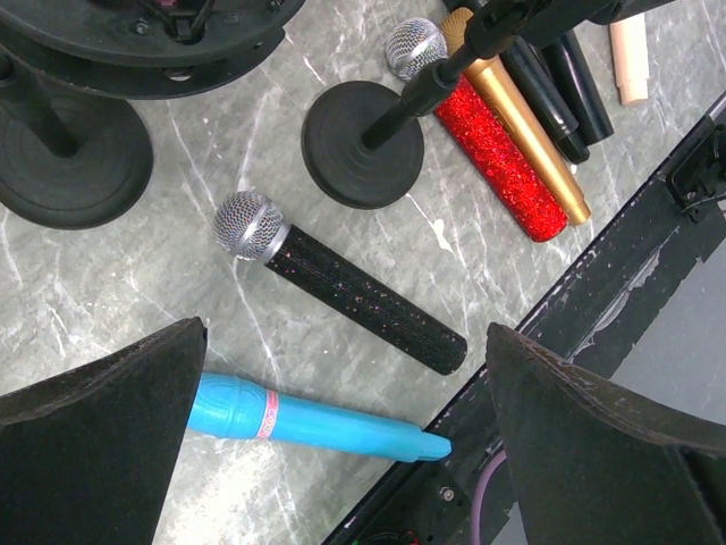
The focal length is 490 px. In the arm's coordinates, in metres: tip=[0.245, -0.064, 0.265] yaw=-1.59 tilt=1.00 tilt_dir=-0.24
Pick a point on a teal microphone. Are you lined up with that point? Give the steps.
Teal microphone: pixel (239, 411)
Spot straight below the gripper: (249, 318)
Error right in the picture ≈ -0.009 m
Error up in the picture ≈ -0.065 m
Picture right, in the arm's axes = (cos(yaw), sin(yaw)) = (cos(-1.59), sin(-1.59)) = (-0.019, -1.000)
Picture up, in the arm's axes = (-sin(yaw), cos(yaw)) = (1.000, -0.019)
Move = error right × picture right + error up × picture up = -0.009 × (-0.019, -1.000) + (-0.065) × (1.000, -0.019) = (-0.065, 0.010) m
New position = tip + move = (0.245, -0.064) + (-0.065, 0.010) = (0.180, -0.054) m
Distance to move = √((-0.065)² + 0.010²) = 0.066 m
Lined up (within 0.02 m)? 0.066 ≥ 0.02, so no
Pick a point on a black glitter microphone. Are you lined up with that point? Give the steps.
Black glitter microphone: pixel (256, 235)
Spot straight below the gripper: (249, 318)
Error right in the picture ≈ -0.002 m
Error up in the picture ≈ 0.060 m
Picture right, in the arm's axes = (cos(yaw), sin(yaw)) = (cos(-1.59), sin(-1.59)) = (-0.019, -1.000)
Picture up, in the arm's axes = (-sin(yaw), cos(yaw)) = (1.000, -0.019)
Move = error right × picture right + error up × picture up = -0.002 × (-0.019, -1.000) + 0.060 × (1.000, -0.019) = (0.060, 0.001) m
New position = tip + move = (0.245, -0.064) + (0.060, 0.001) = (0.305, -0.063) m
Distance to move = √(0.060² + 0.001²) = 0.060 m
Lined up (within 0.02 m)? 0.060 ≥ 0.02, so no
